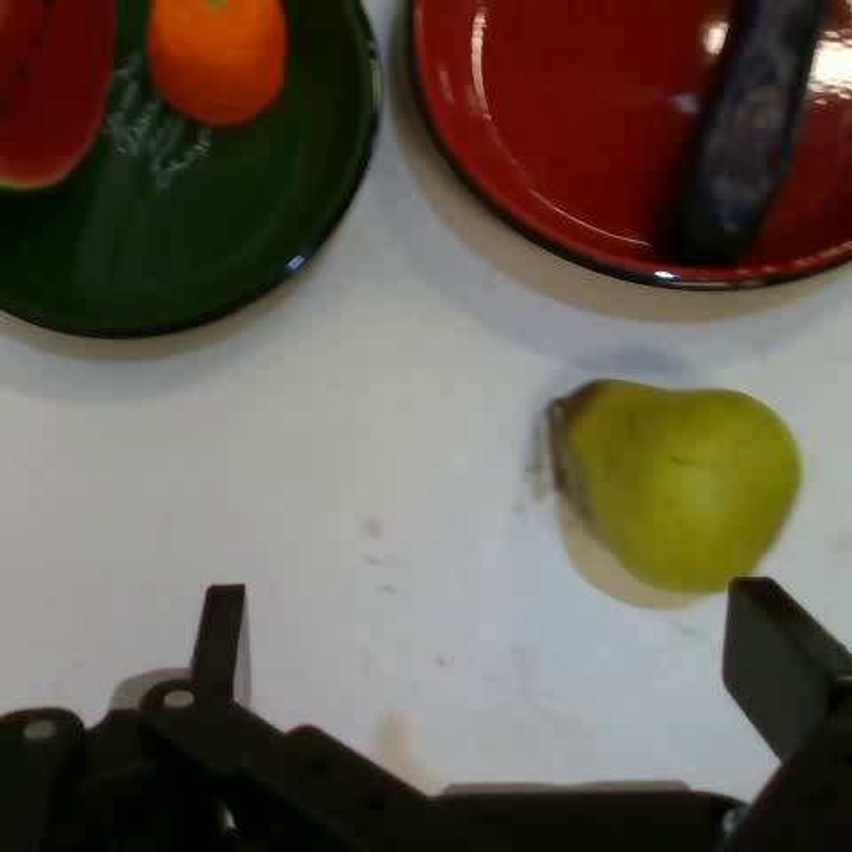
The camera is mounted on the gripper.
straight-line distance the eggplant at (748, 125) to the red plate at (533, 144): 0.088 m
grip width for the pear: 0.094 m
